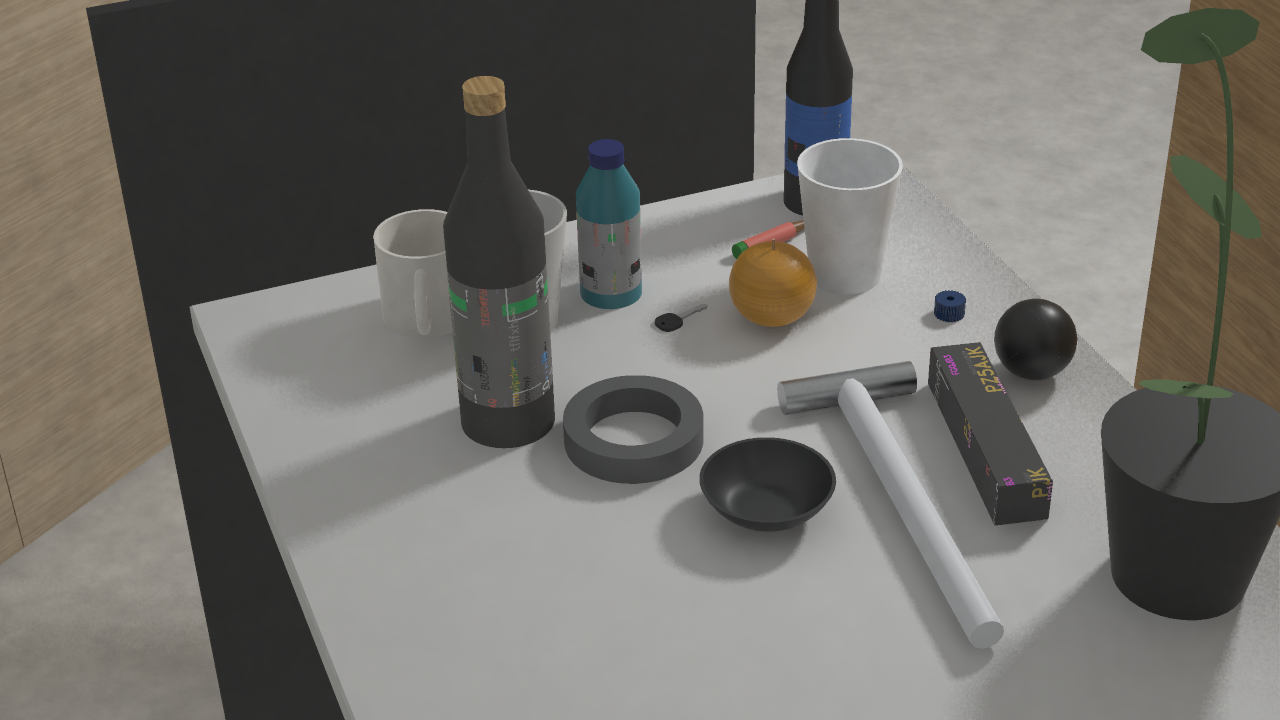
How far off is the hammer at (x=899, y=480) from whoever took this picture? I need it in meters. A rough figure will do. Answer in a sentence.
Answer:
The camera's distance to the hammer at (x=899, y=480) comes out to 1.5 m.
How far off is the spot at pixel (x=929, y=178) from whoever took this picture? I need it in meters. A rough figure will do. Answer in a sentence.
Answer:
The camera's distance to the spot at pixel (x=929, y=178) comes out to 3.8 m.
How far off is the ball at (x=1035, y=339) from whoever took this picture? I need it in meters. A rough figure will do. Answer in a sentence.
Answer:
The camera's distance to the ball at (x=1035, y=339) comes out to 1.6 m.
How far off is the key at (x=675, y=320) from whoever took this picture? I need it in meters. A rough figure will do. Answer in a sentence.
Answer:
The camera's distance to the key at (x=675, y=320) comes out to 1.7 m.
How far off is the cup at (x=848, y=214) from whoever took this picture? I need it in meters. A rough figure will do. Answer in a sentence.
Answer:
The camera's distance to the cup at (x=848, y=214) comes out to 1.7 m.
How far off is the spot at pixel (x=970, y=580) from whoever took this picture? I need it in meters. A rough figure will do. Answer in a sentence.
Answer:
The camera's distance to the spot at pixel (x=970, y=580) comes out to 1.4 m.
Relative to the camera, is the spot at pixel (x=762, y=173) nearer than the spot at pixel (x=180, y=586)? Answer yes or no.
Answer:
No
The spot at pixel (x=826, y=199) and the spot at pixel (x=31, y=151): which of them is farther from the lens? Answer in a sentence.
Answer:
Of the spot at pixel (x=826, y=199) and the spot at pixel (x=31, y=151), the one with the larger depth is the spot at pixel (x=31, y=151).
